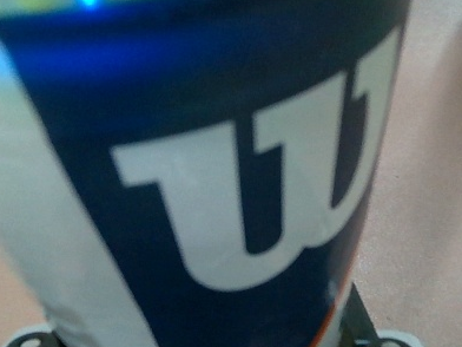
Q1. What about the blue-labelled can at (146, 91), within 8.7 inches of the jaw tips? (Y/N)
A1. Y.

